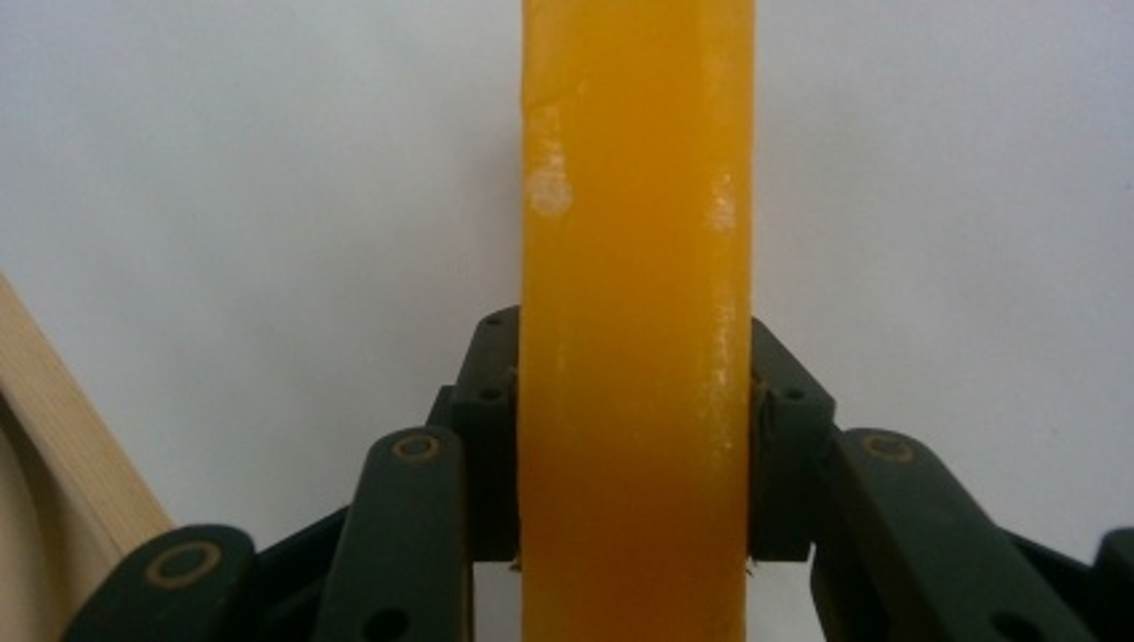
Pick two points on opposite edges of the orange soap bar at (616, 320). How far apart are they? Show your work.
True span ≈ 2.2 cm
Edge pixels: (523, 319), (747, 322)
Span in the image = √((747 - 523)² + (322 - 319)²) = 224 px
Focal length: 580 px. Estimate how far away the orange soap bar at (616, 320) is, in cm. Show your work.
Depth = focal length × true span / span in the image = 580 × 2.2 / 224 = 5.7 cm
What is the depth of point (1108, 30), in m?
0.131
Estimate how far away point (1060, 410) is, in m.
0.135
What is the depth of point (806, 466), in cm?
7.3
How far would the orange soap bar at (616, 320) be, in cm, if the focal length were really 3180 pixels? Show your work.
Depth = focal length × true span / span in the image = 3180 × 2.2 / 224 = 31.2 cm
